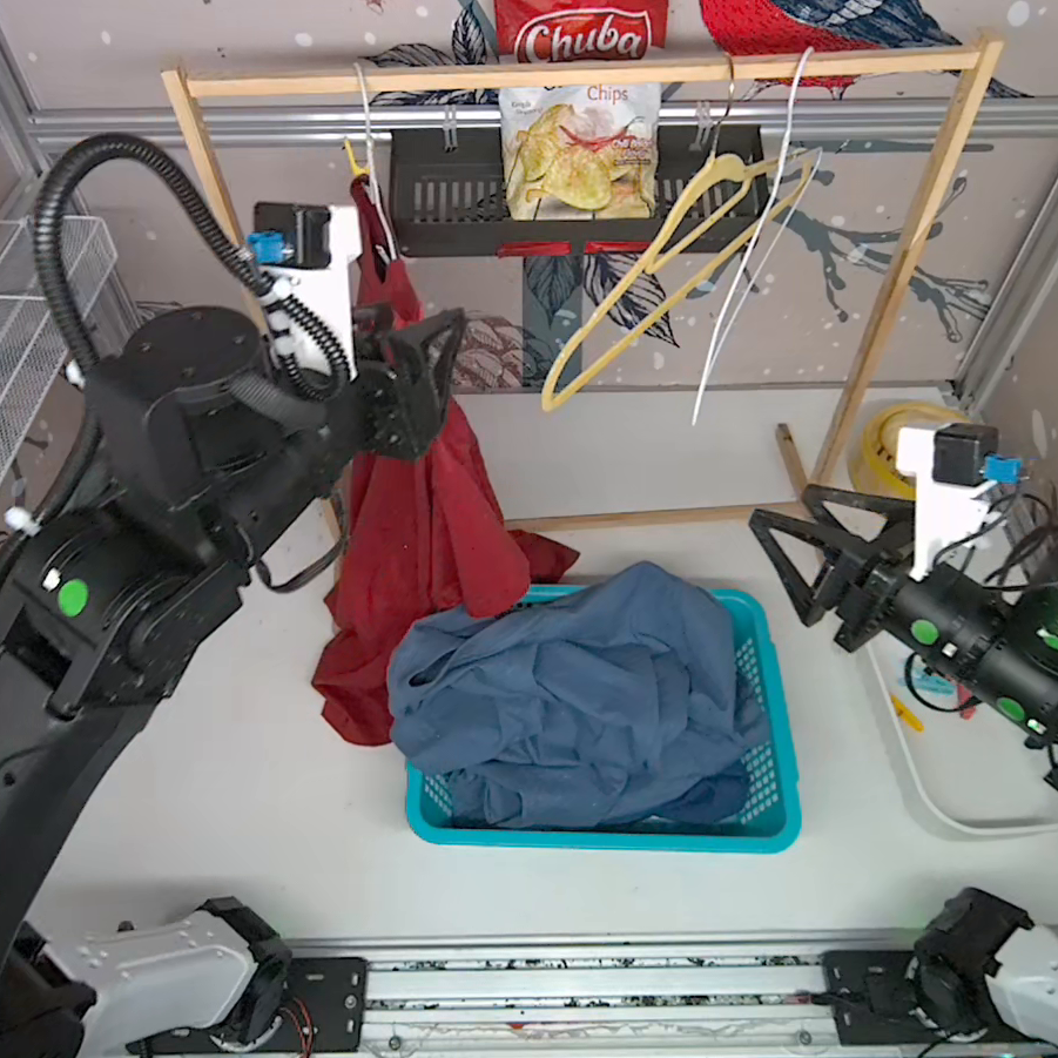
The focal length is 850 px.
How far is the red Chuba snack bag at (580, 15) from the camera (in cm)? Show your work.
Edge pixels: (491, 15), (669, 15)
True size ~ 18.0 cm
Apparent size = 669 - 491 = 178 px
Depth = focal length * true size / apparent size = 850 * 18.0 / 178 = 86.0 cm
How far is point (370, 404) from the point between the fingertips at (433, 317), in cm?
10.2
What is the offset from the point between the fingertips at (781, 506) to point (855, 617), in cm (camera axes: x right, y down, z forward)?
2.1, 6.3, -7.9
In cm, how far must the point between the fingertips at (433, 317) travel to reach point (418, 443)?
11.1
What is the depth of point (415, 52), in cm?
92.9
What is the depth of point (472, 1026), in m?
0.739
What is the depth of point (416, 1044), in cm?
73.4
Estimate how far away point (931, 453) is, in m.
0.499
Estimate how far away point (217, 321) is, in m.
0.377
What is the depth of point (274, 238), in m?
0.418
